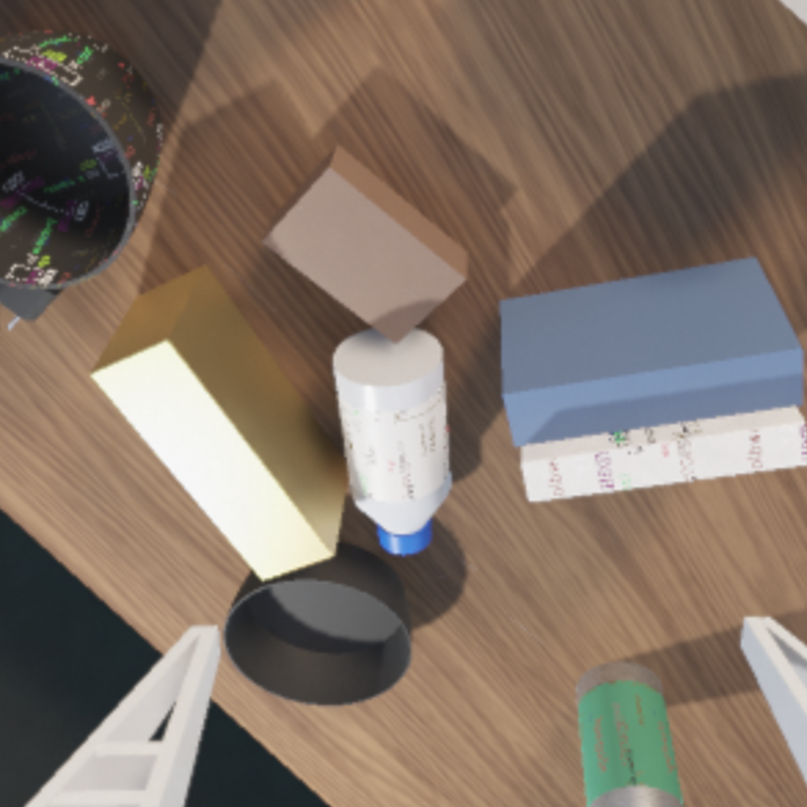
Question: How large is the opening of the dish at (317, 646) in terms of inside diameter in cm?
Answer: 11.4 centimeters

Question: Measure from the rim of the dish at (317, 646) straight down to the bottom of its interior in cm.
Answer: 3.6 centimeters

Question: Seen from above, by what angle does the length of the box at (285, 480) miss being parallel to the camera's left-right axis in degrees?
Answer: 62°

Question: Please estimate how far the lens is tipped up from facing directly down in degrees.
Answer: 37°

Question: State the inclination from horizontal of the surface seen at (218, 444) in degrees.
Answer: 0°

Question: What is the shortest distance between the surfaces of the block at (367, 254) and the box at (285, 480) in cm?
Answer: 4.6 centimeters

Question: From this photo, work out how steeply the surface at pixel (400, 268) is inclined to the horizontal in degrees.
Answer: 0°

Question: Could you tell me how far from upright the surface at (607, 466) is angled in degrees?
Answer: 79°

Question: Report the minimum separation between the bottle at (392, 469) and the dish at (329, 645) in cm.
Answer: 3.5 centimeters

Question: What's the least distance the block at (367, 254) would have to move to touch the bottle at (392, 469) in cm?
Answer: 0.6 centimeters

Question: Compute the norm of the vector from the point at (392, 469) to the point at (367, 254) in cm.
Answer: 11.2 centimeters

